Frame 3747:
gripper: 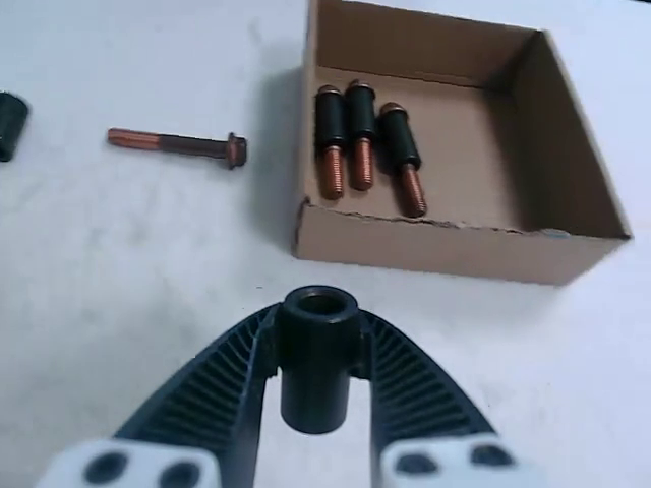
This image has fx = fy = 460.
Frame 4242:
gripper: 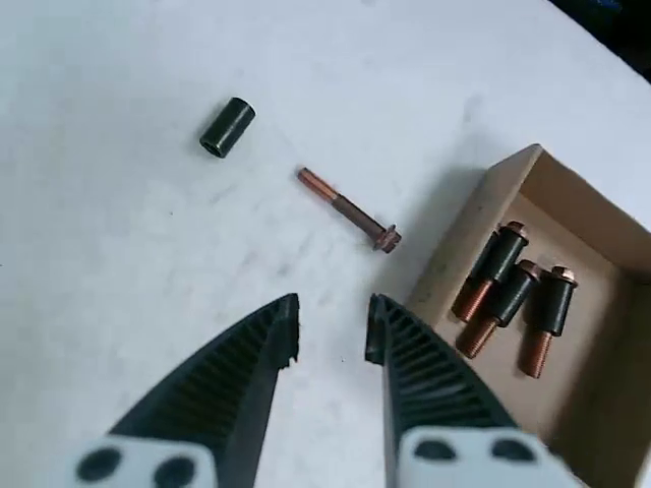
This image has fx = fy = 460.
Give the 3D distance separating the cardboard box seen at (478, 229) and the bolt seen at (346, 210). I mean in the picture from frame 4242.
3.1 inches
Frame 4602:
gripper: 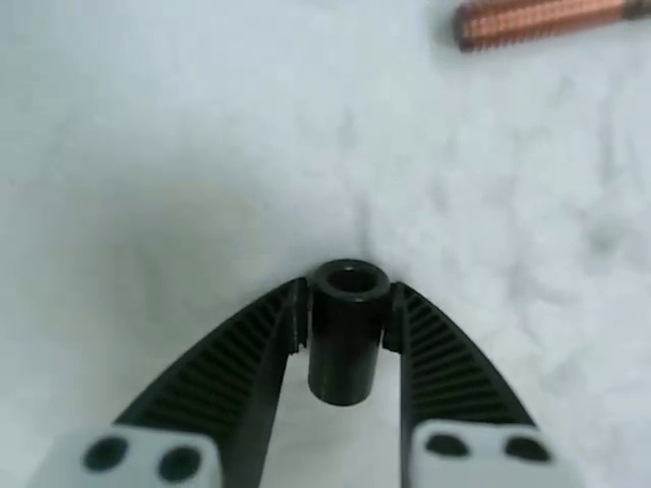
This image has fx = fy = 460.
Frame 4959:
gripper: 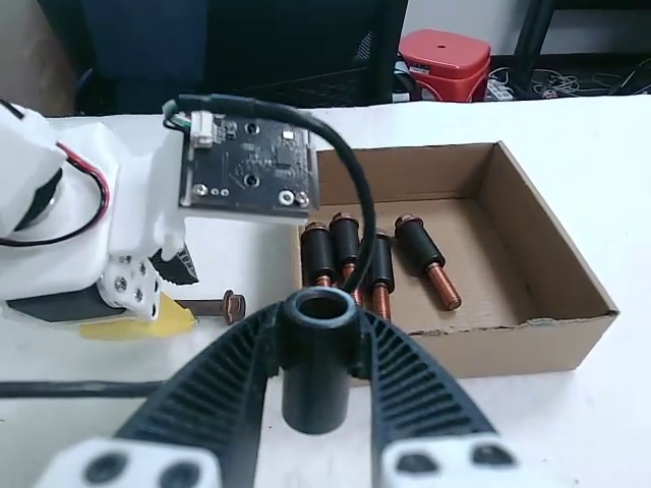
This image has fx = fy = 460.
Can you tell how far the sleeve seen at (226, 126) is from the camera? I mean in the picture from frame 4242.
10.6 inches
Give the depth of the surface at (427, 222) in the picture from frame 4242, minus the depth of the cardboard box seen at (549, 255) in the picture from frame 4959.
1.7 inches
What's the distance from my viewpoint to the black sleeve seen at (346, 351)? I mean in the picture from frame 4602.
4.8 inches
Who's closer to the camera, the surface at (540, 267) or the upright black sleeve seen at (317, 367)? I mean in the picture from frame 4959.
The upright black sleeve seen at (317, 367)
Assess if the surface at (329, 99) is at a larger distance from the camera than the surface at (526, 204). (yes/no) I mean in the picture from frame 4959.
Yes
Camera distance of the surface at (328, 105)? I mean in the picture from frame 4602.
4.1 inches
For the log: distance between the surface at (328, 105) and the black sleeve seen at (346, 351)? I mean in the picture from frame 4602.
2.5 inches
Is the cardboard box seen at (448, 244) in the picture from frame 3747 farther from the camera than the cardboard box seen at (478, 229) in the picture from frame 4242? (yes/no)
No
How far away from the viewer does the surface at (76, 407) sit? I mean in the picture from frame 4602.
5.6 inches
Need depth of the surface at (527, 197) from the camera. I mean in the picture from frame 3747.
10.8 inches
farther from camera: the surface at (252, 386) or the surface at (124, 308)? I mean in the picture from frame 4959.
The surface at (124, 308)
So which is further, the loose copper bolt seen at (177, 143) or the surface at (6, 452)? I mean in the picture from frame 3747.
The loose copper bolt seen at (177, 143)
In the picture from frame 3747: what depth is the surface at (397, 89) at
12.0 inches
